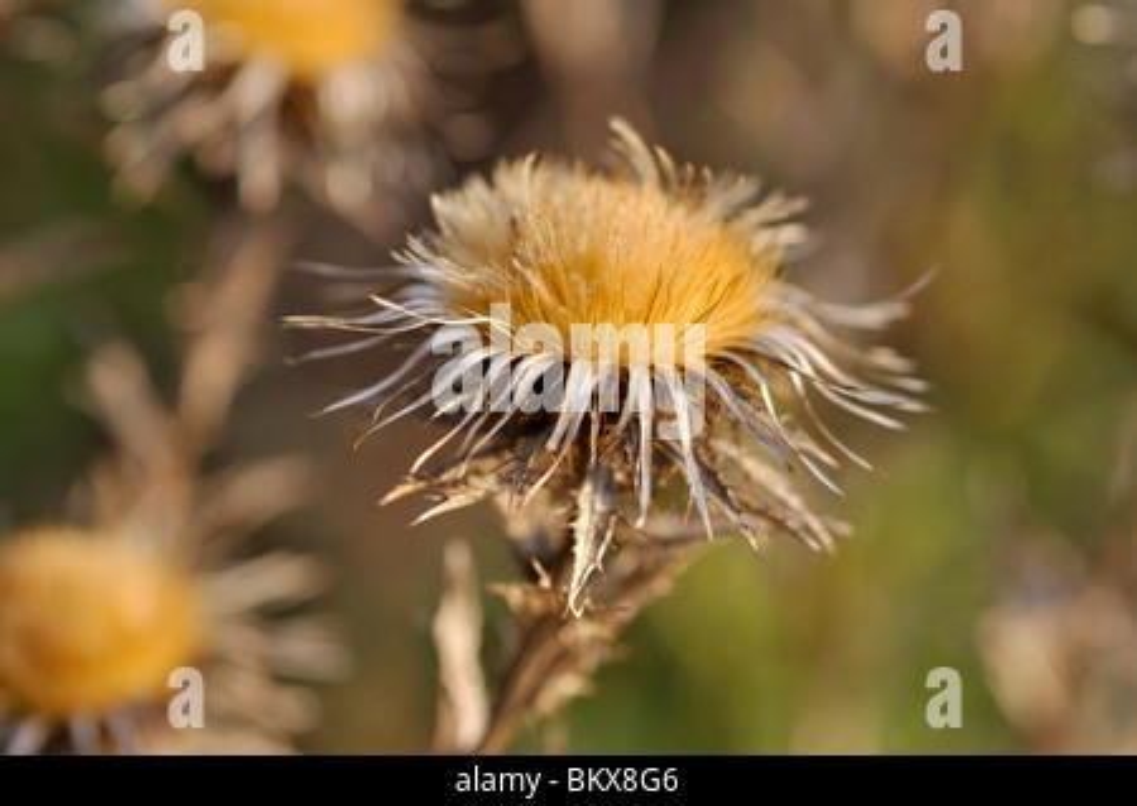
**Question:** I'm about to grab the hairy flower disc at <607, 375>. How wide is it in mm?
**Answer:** 34 millimetres

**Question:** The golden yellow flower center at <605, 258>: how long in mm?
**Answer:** 18 millimetres

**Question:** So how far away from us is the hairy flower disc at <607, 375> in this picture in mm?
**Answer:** 94 millimetres

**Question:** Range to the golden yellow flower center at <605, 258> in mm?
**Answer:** 95 millimetres

